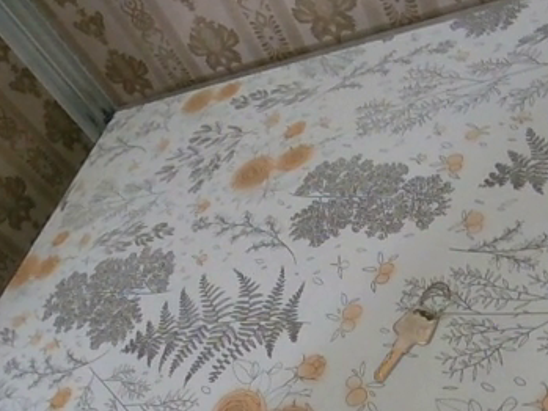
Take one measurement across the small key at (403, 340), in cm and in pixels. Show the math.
Real size ≈ 4.4 cm
Edges: (379, 365), (432, 312)
Apparent size = √((432 − 379)² + (365 − 312)²) = 75 px
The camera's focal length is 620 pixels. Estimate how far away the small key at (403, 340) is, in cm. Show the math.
Distance from the camera = focal length × real size / apparent size = 620 × 4.4 / 75 = 36.4 cm
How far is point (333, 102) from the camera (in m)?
0.539
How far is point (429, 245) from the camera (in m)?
0.390
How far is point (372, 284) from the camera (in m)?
0.396
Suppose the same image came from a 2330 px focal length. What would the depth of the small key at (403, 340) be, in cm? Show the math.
Distance from the camera = focal length × real size / apparent size = 2330 × 4.4 / 75 = 136.7 cm
